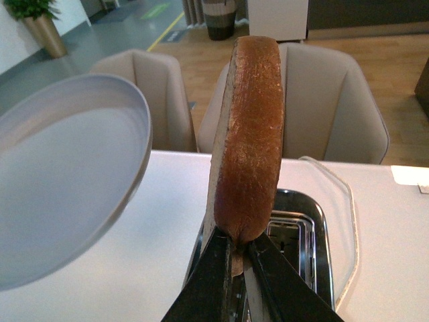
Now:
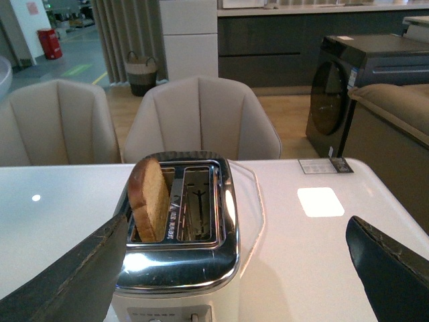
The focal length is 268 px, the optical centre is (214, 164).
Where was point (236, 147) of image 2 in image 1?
[326, 135]
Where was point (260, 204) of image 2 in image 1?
[354, 234]
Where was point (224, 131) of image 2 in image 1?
[314, 115]
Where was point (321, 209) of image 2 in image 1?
out of view
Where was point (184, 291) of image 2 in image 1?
out of view
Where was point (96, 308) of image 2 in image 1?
on the gripper
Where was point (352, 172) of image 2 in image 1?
out of view
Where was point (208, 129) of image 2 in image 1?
[294, 112]
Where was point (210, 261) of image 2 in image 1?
out of view
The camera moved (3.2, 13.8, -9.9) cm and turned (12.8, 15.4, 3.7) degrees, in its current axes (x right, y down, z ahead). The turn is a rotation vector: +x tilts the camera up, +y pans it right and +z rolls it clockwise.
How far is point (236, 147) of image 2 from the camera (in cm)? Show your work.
In image 1: (326, 135)
Lens distortion: small
With the camera's turn undone = (326, 135) rotated by (-12.8, -15.4, -3.7) degrees = (248, 191)
Disparity in y = 191 - 147 = 44 px
Pixels from centre = 191 - 164 = 27 px
Depth = (focal length * move down - pixels from centre * move ahead) / disparity = (268 * 13.8 - 27 * (-9.9)) / 44 = (3698.4 - (-267.3)) / 44 = 3965.7 / 44 = 90.1 cm
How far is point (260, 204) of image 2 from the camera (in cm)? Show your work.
In image 1: (354, 234)
Lens distortion: small
With the camera's turn undone = (354, 234) rotated by (-12.8, -15.4, -3.7) degrees = (285, 285)
Disparity in y = 285 - 204 = 81 px
Pixels from centre = 285 - 164 = 121 px
Depth = (focal length * move down - pixels from centre * move ahead) / disparity = (268 * 13.8 - 121 * (-9.9)) / 81 = (3698.4 - (-1197.9)) / 81 = 4896.3 / 81 = 60.4 cm
